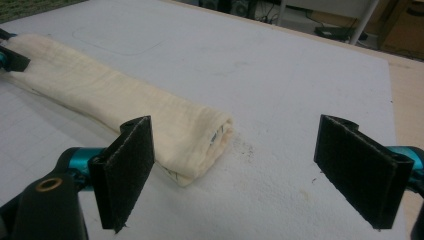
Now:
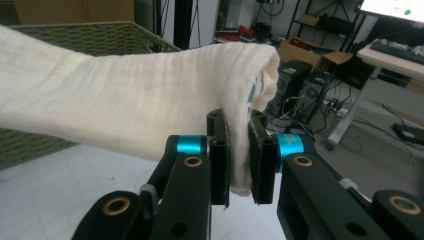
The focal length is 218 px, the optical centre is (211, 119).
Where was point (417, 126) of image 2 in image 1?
[333, 26]
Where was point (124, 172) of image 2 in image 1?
[59, 31]
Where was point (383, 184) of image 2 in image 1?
hidden
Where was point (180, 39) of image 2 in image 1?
out of view
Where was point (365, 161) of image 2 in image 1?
hidden
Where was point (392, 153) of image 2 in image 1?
hidden
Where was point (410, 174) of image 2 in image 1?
hidden
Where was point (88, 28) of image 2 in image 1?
out of view
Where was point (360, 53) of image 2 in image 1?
out of view
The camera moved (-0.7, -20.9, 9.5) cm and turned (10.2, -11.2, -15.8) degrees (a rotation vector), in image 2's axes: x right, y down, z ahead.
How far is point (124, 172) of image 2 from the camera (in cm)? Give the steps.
In image 1: (59, 31)
Lens distortion: small
With the camera's turn undone = (59, 31) rotated by (-10.2, 11.2, 15.8) degrees = (141, 53)
Disparity in y = 53 - 172 = -119 px
Pixels from centre = 53 - 119 = -66 px
Depth = (focal length * move down - pixels from centre * move ahead) / disparity = (218 * (-20.9) - (-66) * 9.5) / (-119) = (-4556.2 - (-627)) / (-119) = -3929.2 / (-119) = 33.0 cm
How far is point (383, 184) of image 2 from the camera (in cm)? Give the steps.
In image 1: hidden, so can't triangulate
Estimated depth: about 131.3 cm
